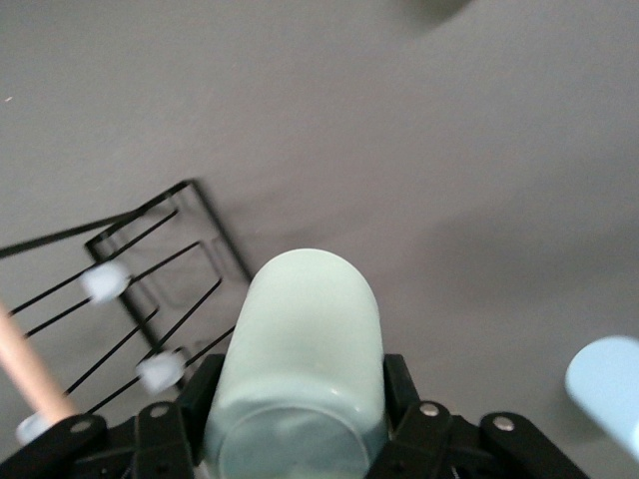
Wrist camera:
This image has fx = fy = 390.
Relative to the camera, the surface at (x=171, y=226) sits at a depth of 15 inches.
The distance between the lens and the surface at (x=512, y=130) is 13 inches.
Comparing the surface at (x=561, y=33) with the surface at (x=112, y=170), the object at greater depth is the surface at (x=112, y=170).
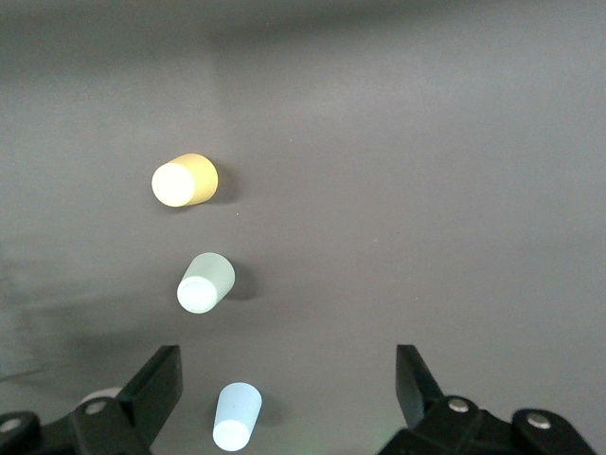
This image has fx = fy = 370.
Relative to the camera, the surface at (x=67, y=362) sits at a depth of 25 inches.
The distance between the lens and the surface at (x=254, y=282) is 24 inches.
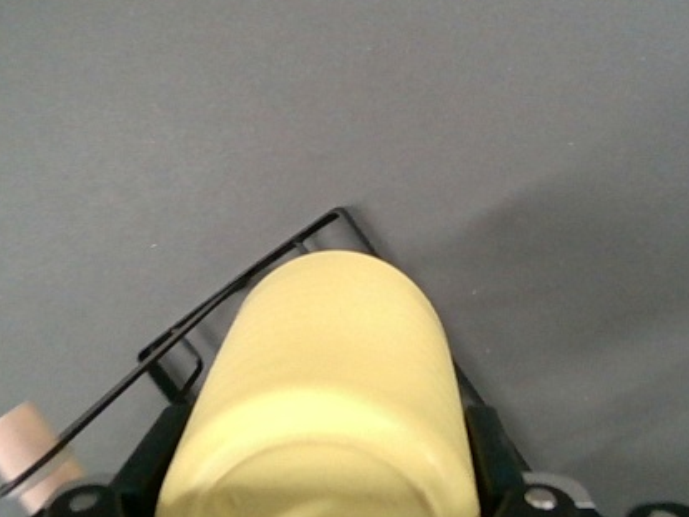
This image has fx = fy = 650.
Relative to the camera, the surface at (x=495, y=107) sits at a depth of 12 inches.
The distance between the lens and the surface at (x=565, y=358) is 12 inches.
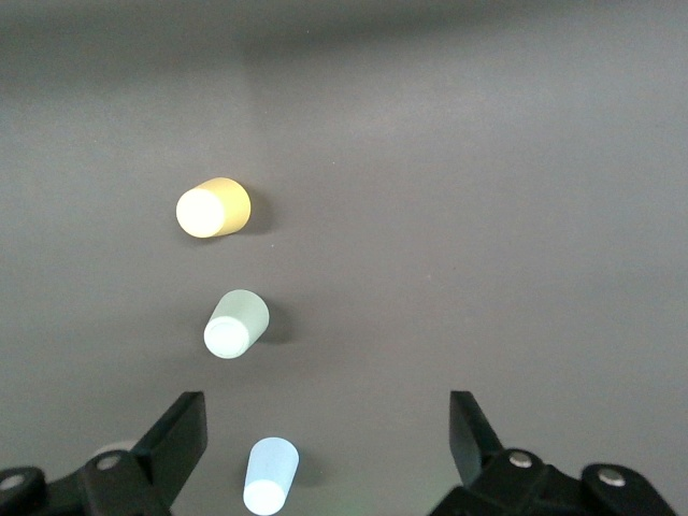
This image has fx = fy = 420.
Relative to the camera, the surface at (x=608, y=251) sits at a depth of 23 inches.
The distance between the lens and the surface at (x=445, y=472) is 26 inches.
